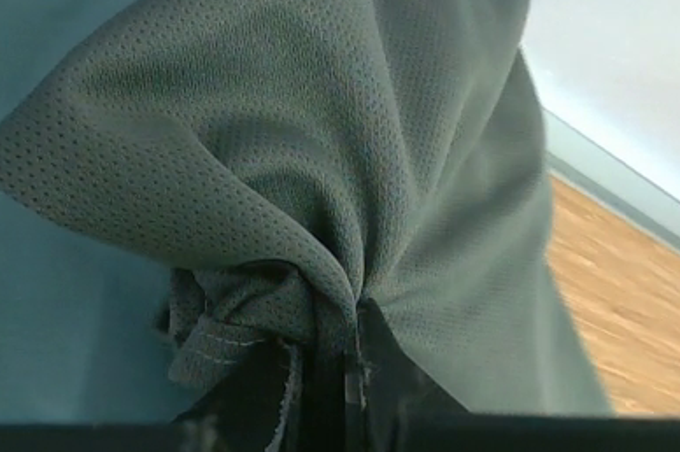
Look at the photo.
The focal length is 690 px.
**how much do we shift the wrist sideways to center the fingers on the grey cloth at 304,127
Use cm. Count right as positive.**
-0.4

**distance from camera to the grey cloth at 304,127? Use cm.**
11.2

